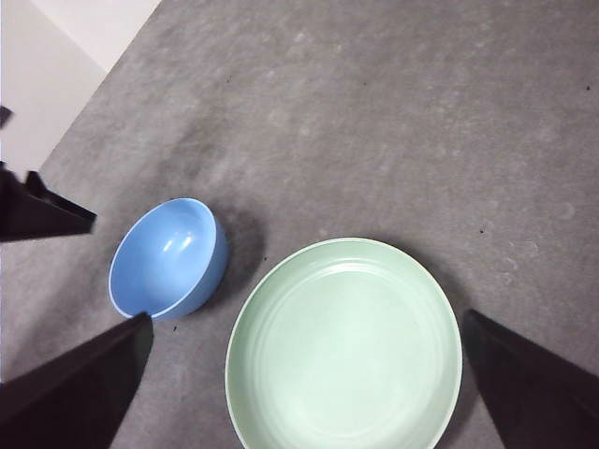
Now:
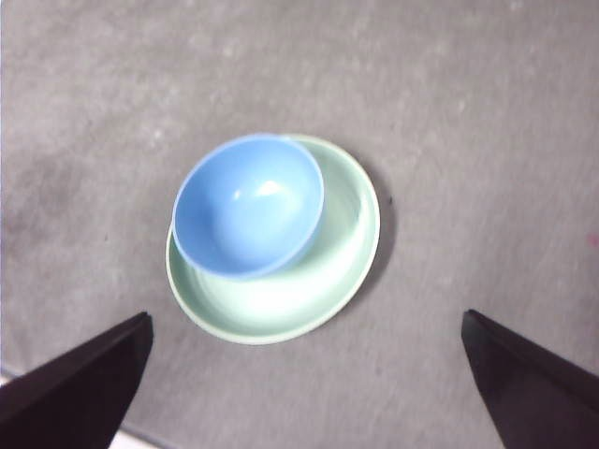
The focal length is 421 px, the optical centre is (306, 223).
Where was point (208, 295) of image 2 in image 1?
[267, 412]
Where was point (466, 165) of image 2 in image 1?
[577, 290]
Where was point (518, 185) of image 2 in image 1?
out of view
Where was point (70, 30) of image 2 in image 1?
[163, 103]
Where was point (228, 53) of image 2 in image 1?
[305, 134]
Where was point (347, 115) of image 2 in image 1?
[428, 211]
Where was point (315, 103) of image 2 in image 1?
[393, 194]
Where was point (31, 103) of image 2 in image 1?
[124, 176]
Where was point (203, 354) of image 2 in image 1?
out of view
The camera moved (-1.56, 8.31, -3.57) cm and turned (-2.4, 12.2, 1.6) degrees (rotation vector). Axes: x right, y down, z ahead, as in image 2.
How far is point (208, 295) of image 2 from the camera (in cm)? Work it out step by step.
In image 1: (267, 412)
Lens distortion: small
With the camera's turn undone = (267, 412) rotated by (2.4, -12.2, -1.6) degrees = (180, 401)
Disparity in y = 401 − 295 = 106 px
Pixels from centre = 401 − 223 = 178 px
Depth = (focal length × move down − pixels from centre × move ahead) ÷ disparity = (421 × 8.31 − 178 × (-3.57)) ÷ 106 = (3498.51 − (-635.46)) ÷ 106 = 4133.97 ÷ 106 = 39.0 cm
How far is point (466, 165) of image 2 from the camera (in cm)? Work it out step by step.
In image 1: (577, 290)
Lens distortion: small
With the camera's turn undone = (577, 290) rotated by (2.4, -12.2, -1.6) degrees = (464, 260)
Disparity in y = 260 − 165 = 95 px
Pixels from centre = 260 − 223 = 37 px
Depth = (focal length × move down − pixels from centre × move ahead) ÷ disparity = (421 × 8.31 − 37 × (-3.57)) ÷ 95 = (3498.51 − (-132.09)) ÷ 95 = 3630.6 ÷ 95 = 38.2 cm
